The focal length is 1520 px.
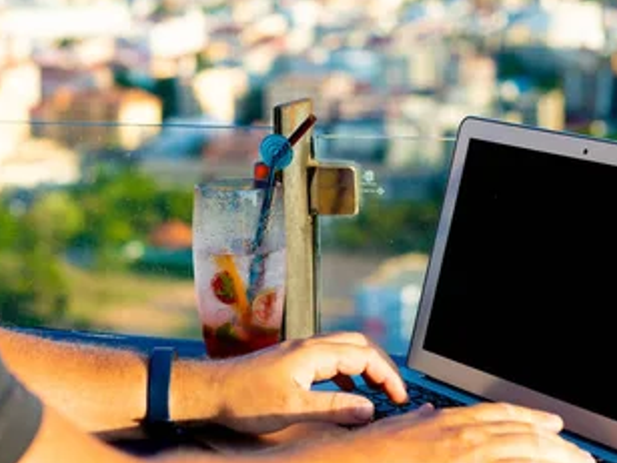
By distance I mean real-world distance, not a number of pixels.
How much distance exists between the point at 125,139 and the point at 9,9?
3175cm

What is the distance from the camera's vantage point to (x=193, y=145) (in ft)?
8.23

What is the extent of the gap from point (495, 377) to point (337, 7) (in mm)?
36752

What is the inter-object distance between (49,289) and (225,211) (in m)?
1.78

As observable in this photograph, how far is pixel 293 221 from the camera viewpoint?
1774 mm

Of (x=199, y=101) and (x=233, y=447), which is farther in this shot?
(x=199, y=101)

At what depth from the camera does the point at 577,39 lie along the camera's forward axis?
3531cm

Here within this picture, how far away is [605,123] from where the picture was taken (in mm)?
32855

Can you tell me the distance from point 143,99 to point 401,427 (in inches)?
1017

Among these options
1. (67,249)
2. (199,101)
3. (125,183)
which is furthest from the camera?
(199,101)

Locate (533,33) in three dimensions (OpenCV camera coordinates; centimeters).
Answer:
(518, -457, 3507)

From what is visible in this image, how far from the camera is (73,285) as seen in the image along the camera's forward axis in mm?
3629

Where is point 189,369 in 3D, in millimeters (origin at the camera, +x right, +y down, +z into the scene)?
(-111, 128, 1407)

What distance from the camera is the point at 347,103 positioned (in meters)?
30.6

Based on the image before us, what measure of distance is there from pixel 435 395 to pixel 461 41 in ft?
112

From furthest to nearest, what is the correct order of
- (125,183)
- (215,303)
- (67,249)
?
(67,249)
(125,183)
(215,303)

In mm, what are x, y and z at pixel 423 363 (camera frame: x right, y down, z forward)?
(119, 137, 1582)

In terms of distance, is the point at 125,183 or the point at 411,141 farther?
the point at 125,183

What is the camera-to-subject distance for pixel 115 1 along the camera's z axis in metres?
36.7

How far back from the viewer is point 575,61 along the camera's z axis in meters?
33.9

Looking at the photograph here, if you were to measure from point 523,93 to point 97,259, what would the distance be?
101ft

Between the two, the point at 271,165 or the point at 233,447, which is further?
the point at 271,165

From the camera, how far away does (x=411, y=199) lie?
6.89 feet
